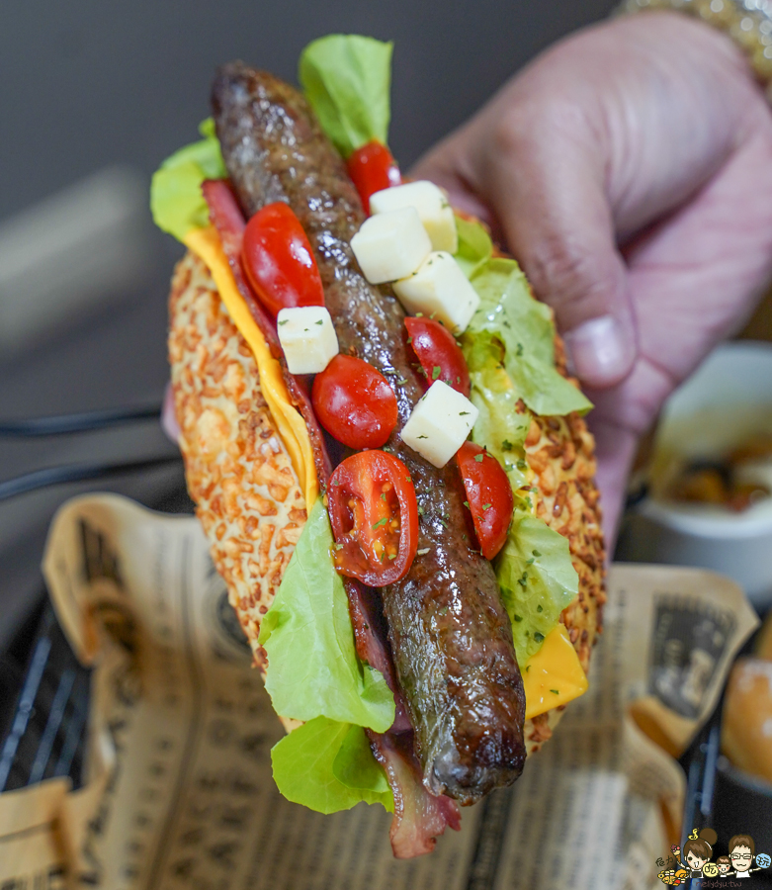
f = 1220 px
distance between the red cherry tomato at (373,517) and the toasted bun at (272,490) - 1.3 in.
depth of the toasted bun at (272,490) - 10.9 in.
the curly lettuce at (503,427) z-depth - 11.0 in.
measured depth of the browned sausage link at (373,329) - 10.9 in.
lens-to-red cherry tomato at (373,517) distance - 10.0 in.
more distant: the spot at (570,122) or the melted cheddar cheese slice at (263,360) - The spot at (570,122).
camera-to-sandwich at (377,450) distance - 10.3 in.
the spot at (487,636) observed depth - 9.7 in.
